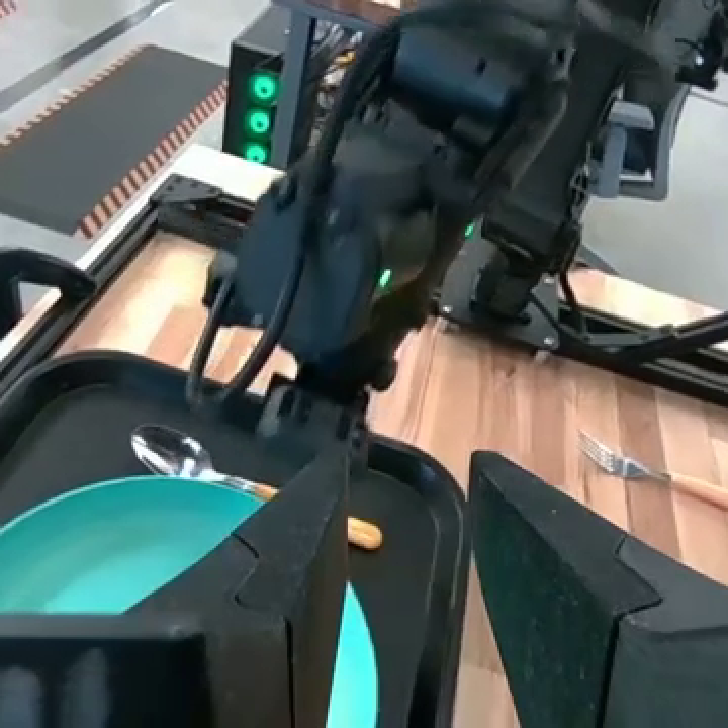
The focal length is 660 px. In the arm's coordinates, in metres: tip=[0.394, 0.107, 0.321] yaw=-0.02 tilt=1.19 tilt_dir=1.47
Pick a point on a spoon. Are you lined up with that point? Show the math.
Spoon: at (170, 451)
Spot straight below the gripper: below the picture
Error right in the picture ≈ -0.093 m
Error up in the picture ≈ 0.248 m
Picture right, in the arm's axes = (cos(yaw), sin(yaw)) = (cos(-0.02), sin(-0.02)) = (1.000, -0.020)
Picture up, in the arm's axes = (-sin(yaw), cos(yaw)) = (0.020, 1.000)
Move = error right * picture right + error up * picture up = -0.093 * (1.000, -0.020) + 0.248 * (0.020, 1.000) = (-0.088, 0.250) m
New position = tip + move = (0.394, 0.107) + (-0.088, 0.250) = (0.306, 0.357) m
Length of the move = sqrt((-0.088)^2 + 0.250^2) = 0.265 m
Lined up (within 0.02 m)? 0.265 >= 0.02, so no
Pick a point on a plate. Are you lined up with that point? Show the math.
Plate: at (89, 553)
Spot straight below the gripper: below the picture
Error right in the picture ≈ -0.126 m
Error up in the picture ≈ 0.162 m
Picture right, in the arm's axes = (cos(yaw), sin(yaw)) = (cos(-0.02), sin(-0.02)) = (1.000, -0.020)
Picture up, in the arm's axes = (-sin(yaw), cos(yaw)) = (0.020, 1.000)
Move = error right * picture right + error up * picture up = -0.126 * (1.000, -0.020) + 0.162 * (0.020, 1.000) = (-0.123, 0.165) m
New position = tip + move = (0.394, 0.107) + (-0.123, 0.165) = (0.271, 0.272) m
Length of the move = sqrt((-0.123)^2 + 0.165^2) = 0.206 m
Lined up (within 0.02 m)? 0.206 >= 0.02, so no
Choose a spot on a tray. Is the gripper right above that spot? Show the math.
Tray: at (49, 445)
Spot straight below the gripper: below the picture
Error right in the picture ≈ -0.181 m
Error up in the picture ≈ 0.247 m
Picture right, in the arm's axes = (cos(yaw), sin(yaw)) = (cos(-0.02), sin(-0.02)) = (1.000, -0.020)
Picture up, in the arm's axes = (-sin(yaw), cos(yaw)) = (0.020, 1.000)
Move = error right * picture right + error up * picture up = -0.181 * (1.000, -0.020) + 0.247 * (0.020, 1.000) = (-0.176, 0.251) m
New position = tip + move = (0.394, 0.107) + (-0.176, 0.251) = (0.218, 0.358) m
Length of the move = sqrt((-0.176)^2 + 0.251^2) = 0.307 m
Lined up (within 0.02 m)? 0.307 >= 0.02, so no
